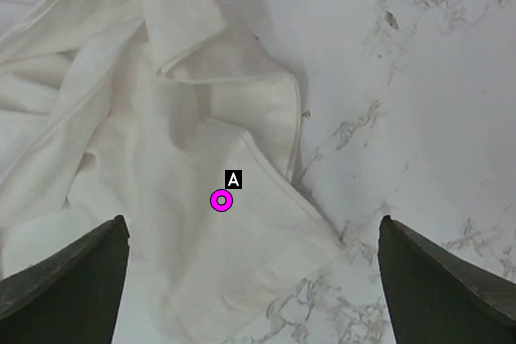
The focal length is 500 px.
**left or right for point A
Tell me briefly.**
Left!

